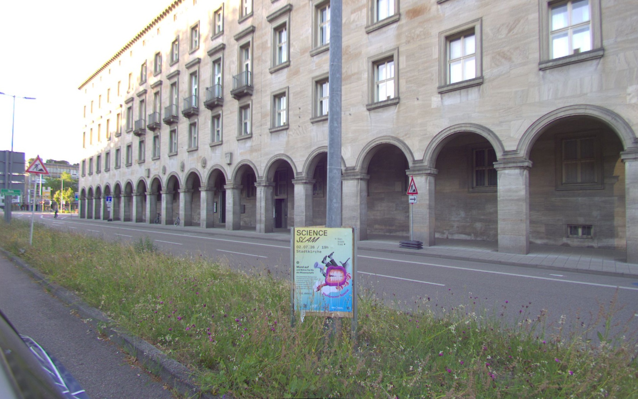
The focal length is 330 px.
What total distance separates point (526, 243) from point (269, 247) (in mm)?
10114

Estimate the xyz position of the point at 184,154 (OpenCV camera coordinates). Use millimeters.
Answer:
(-11352, -3742, 29096)

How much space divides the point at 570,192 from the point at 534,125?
13.8 ft

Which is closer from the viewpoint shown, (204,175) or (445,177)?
(445,177)

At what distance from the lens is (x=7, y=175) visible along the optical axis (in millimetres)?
22663

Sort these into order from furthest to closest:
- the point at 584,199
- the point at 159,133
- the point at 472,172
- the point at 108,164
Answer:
the point at 108,164, the point at 159,133, the point at 472,172, the point at 584,199

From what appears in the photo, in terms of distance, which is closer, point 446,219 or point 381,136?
point 381,136

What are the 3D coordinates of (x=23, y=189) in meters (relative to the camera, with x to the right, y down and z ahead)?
(-20.51, -0.63, 23.39)

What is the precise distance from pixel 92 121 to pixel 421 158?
5050 centimetres

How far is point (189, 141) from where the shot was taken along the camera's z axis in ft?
94.0

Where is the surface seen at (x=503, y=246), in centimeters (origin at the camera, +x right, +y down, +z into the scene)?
(710, 174, 1240)

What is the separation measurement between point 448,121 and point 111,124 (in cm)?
4269

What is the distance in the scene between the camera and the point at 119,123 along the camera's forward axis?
4114 centimetres

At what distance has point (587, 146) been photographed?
45.1ft

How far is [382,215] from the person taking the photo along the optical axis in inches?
777

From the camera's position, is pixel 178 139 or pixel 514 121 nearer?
pixel 514 121

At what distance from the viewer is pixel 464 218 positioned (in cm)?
1664

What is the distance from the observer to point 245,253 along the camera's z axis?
12.5 metres

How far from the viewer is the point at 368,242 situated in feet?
54.3

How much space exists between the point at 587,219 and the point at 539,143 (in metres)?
3.58

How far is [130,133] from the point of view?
37784 mm

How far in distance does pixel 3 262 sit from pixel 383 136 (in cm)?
1442

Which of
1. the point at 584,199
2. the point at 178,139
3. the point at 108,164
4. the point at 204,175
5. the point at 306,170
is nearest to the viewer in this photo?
the point at 584,199
